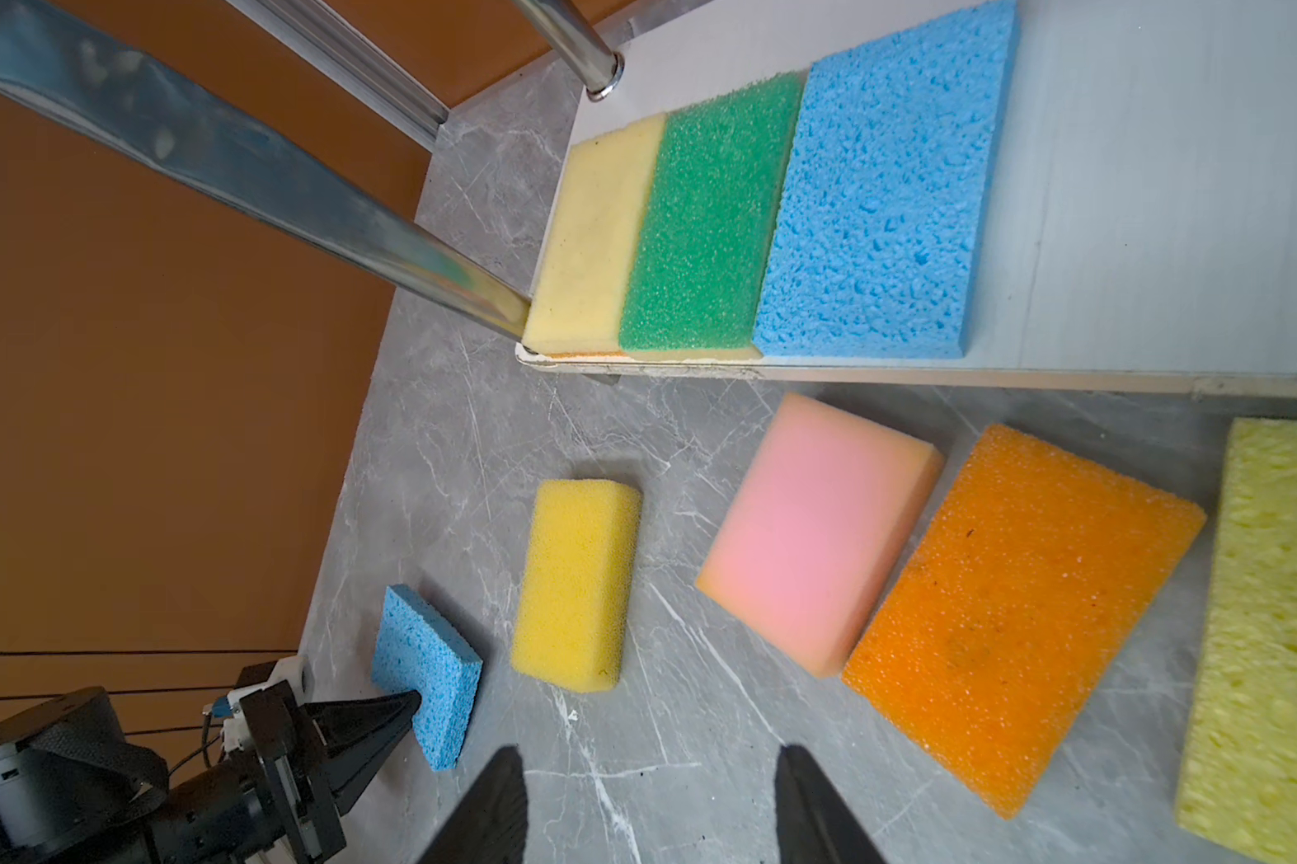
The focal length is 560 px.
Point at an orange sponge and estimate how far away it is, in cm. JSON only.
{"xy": [1054, 546], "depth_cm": 19.4}
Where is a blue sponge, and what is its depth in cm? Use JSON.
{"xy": [900, 116], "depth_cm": 20.6}
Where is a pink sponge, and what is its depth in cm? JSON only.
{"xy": [840, 481], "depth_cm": 23.7}
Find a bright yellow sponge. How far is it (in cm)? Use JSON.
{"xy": [587, 511], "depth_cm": 33.0}
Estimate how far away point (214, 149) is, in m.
0.208
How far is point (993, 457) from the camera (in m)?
0.212
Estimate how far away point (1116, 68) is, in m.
0.178
